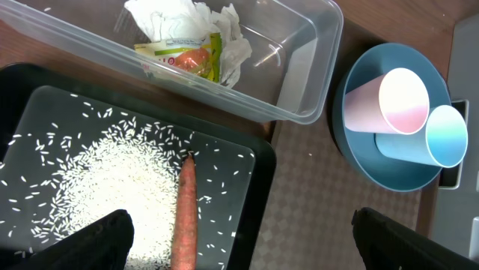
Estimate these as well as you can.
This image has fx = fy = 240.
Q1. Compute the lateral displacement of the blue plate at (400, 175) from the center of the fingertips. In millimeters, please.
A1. Right by 227 mm.

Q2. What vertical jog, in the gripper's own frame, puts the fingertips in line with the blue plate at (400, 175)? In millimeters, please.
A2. Down by 131 mm.

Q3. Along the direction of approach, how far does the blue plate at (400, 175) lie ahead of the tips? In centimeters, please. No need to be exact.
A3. Approx. 21 cm.

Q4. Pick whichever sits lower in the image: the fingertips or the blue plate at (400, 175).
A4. The fingertips.

